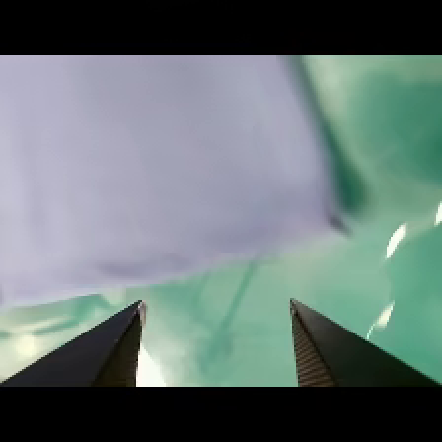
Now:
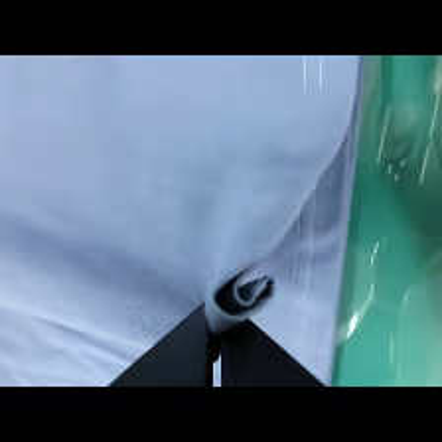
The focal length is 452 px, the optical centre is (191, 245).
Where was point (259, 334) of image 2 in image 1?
on the gripper
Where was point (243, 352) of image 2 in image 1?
on the gripper
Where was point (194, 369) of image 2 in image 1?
on the gripper
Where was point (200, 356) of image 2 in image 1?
on the gripper
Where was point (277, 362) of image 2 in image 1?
on the gripper
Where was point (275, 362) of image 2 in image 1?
on the gripper
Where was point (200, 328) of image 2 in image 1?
on the gripper
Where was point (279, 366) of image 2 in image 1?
on the gripper
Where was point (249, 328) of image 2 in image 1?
on the gripper
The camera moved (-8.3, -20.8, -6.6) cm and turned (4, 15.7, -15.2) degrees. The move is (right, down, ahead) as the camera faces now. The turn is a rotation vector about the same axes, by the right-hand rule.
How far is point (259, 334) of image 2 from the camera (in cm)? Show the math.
Same point in image 1: it moves with the camera, so can't triangulate
Depth by eye ~ 13.5 cm
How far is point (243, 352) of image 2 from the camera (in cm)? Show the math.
Same point in image 1: it moves with the camera, so can't triangulate
Depth by eye ~ 12.3 cm
